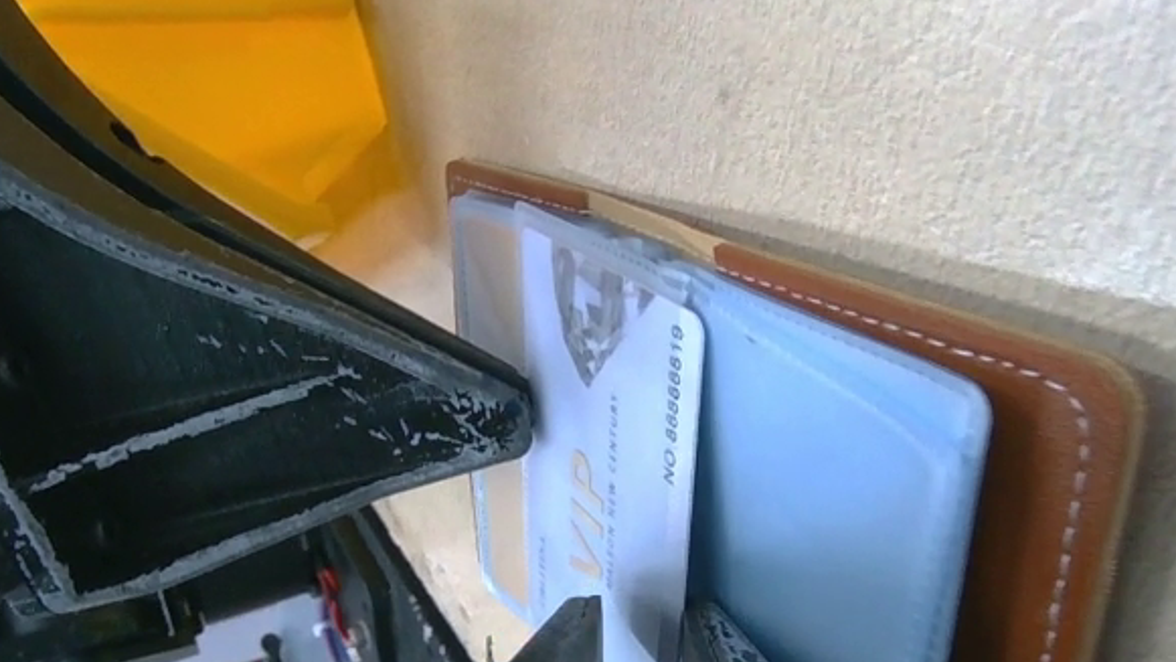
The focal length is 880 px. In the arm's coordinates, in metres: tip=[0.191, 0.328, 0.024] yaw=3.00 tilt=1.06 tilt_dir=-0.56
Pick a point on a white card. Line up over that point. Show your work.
White card: at (612, 337)
Where the gripper would land: (647, 618)
Error right in the image ≈ -0.009 m
Error up in the image ≈ 0.047 m
Image right, in the arm's axes = (cos(yaw), sin(yaw)) = (cos(3.00), sin(3.00)) = (-0.990, 0.141)
Image up, in the arm's axes = (-sin(yaw), cos(yaw)) = (-0.141, -0.990)
Move = error right * image right + error up * image up = -0.009 * (-0.990, 0.141) + 0.047 * (-0.141, -0.990) = (0.002, -0.048) m
New position = tip + move = (0.191, 0.328) + (0.002, -0.048) = (0.193, 0.280) m
Length of the move = sqrt(0.002^2 + (-0.048)^2) = 0.048 m
Lined up before moving (within 0.02 m)? 0.048 >= 0.02, so no
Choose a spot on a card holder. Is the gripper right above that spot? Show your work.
Card holder: at (1065, 397)
Where the gripper would land: (647, 618)
Error right in the image ≈ 0.063 m
Error up in the image ≈ 0.061 m
Image right, in the arm's axes = (cos(yaw), sin(yaw)) = (cos(3.00), sin(3.00)) = (-0.990, 0.141)
Image up, in the arm's axes = (-sin(yaw), cos(yaw)) = (-0.141, -0.990)
Move = error right * image right + error up * image up = 0.063 * (-0.990, 0.141) + 0.061 * (-0.141, -0.990) = (-0.071, -0.052) m
New position = tip + move = (0.191, 0.328) + (-0.071, -0.052) = (0.120, 0.276) m
Length of the move = sqrt((-0.071)^2 + (-0.052)^2) = 0.088 m
Lined up (within 0.02 m)? 0.088 >= 0.02, so no
